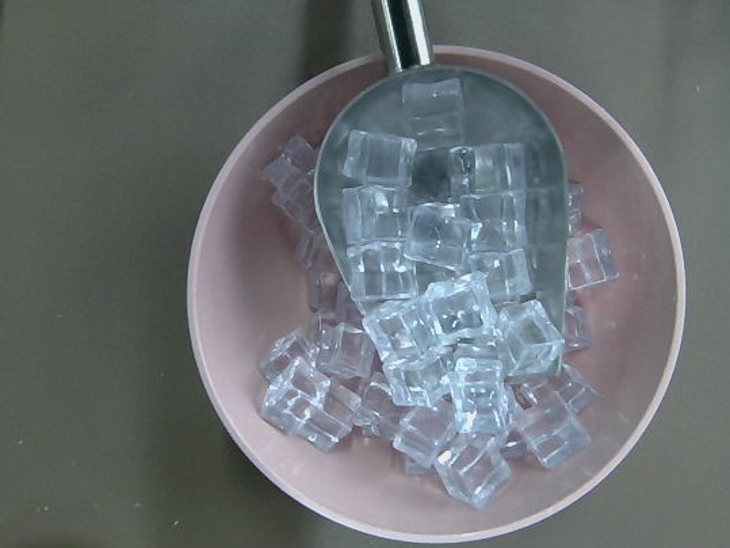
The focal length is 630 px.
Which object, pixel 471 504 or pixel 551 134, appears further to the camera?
pixel 471 504

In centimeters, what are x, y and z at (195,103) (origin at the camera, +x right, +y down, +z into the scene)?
(-9.3, -9.4, 34.8)

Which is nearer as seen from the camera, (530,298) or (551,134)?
(551,134)

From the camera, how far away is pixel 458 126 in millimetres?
253

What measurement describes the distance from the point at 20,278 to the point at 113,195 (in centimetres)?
6.9

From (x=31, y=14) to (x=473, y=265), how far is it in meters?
0.283

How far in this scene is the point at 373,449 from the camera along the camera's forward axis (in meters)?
0.305

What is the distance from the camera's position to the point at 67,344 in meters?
0.350

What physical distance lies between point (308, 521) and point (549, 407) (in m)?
0.156

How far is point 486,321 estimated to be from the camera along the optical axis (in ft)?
0.846

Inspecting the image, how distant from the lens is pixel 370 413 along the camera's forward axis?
29.2 cm

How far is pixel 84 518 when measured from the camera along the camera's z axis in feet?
1.153

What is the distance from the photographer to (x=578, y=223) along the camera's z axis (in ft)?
0.992

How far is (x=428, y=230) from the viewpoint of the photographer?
0.854ft

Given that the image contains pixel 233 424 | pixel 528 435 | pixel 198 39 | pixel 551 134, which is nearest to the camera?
pixel 551 134

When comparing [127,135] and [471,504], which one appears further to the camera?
[127,135]

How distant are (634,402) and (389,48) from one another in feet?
0.576

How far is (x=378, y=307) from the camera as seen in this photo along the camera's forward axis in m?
0.264

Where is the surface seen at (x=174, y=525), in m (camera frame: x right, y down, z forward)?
(-0.107, 0.142, 0.351)

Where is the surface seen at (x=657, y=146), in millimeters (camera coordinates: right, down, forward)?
(162, -71, 346)

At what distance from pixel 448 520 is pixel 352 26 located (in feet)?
0.849

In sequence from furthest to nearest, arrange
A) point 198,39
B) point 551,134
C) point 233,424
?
point 198,39 → point 233,424 → point 551,134
